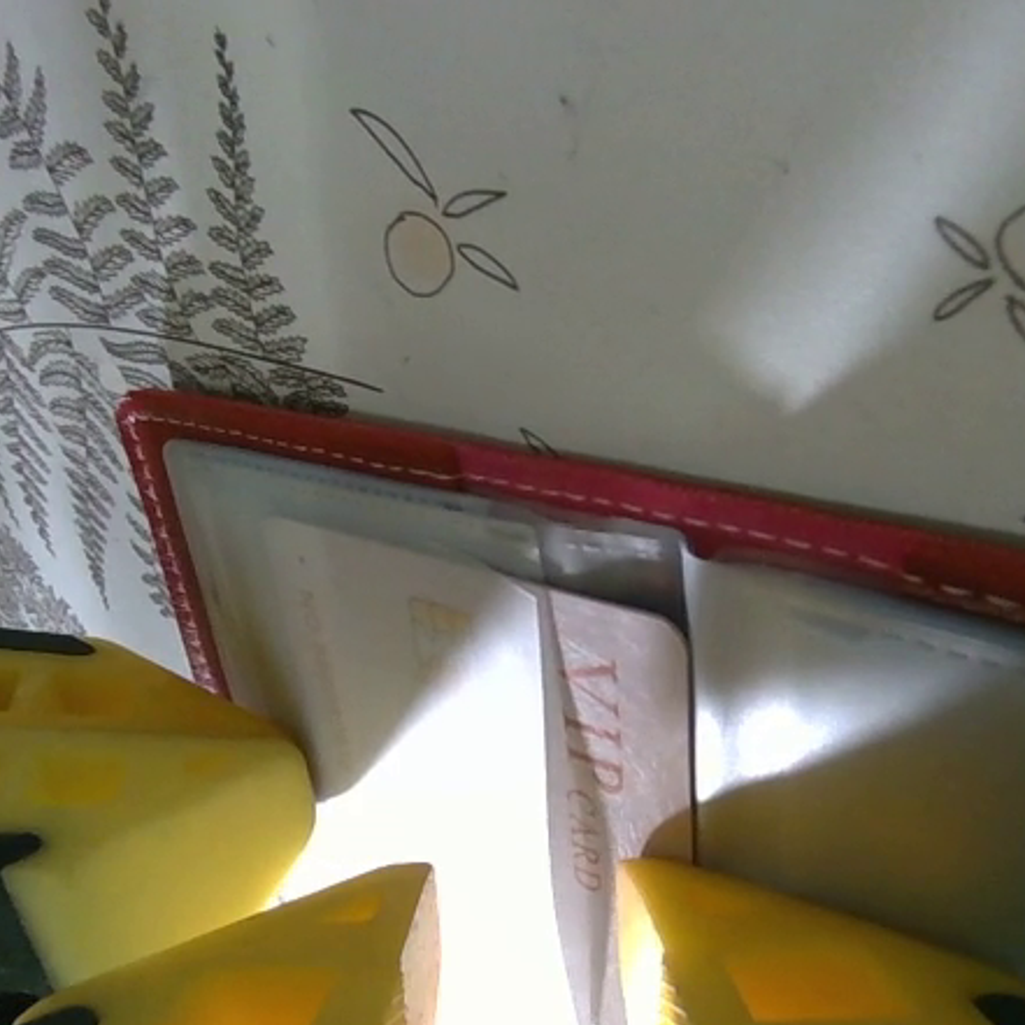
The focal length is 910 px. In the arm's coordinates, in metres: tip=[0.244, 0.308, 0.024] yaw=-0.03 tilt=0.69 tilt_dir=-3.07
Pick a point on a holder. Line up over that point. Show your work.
Holder: at (819, 540)
Going straight down, the gripper lands at: (571, 865)
Gap right in the picture ≈ 0.020 m
Gap up in the picture ≈ 0.045 m
Picture right, in the arm's axes = (cos(yaw), sin(yaw)) = (cos(-0.03), sin(-0.03)) = (1.000, -0.030)
Picture up, in the arm's axes = (-sin(yaw), cos(yaw)) = (0.030, 1.000)
Move = gap right × picture right + gap up × picture up = 0.020 × (1.000, -0.030) + 0.045 × (0.030, 1.000) = (0.021, 0.044) m
New position = tip + move = (0.244, 0.308) + (0.021, 0.044) = (0.265, 0.352) m
Distance to move = √(0.021² + 0.044²) = 0.049 m
Lined up before the move (within 0.02 m)? 0.049 ≥ 0.02, so no
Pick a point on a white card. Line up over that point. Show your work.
White card: at (400, 675)
Going straight down, the gripper lands at: (571, 865)
Gap right in the picture ≈ -0.023 m
Gap up in the picture ≈ 0.015 m
Picture right, in the arm's axes = (cos(yaw), sin(yaw)) = (cos(-0.03), sin(-0.03)) = (1.000, -0.030)
Picture up, in the arm's axes = (-sin(yaw), cos(yaw)) = (0.030, 1.000)
Move = gap right × picture right + gap up × picture up = -0.023 × (1.000, -0.030) + 0.015 × (0.030, 1.000) = (-0.023, 0.016) m
New position = tip + move = (0.244, 0.308) + (-0.023, 0.016) = (0.221, 0.324) m
Distance to move = √((-0.023)² + 0.016²) = 0.028 m
Lined up before the move (within 0.02 m)? 0.028 ≥ 0.02, so no
